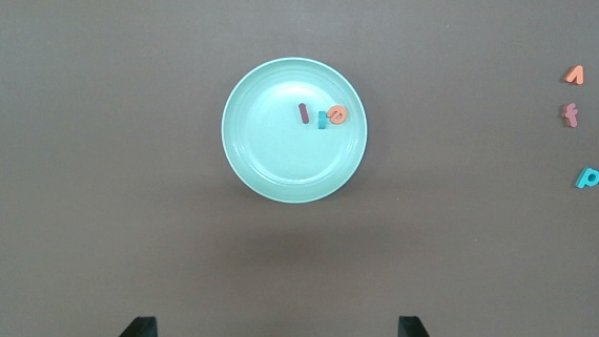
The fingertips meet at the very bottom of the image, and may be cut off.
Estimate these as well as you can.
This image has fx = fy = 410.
How much space is there between your fingertips and the green plate at (295,162) in millimeters? Answer: 419 mm
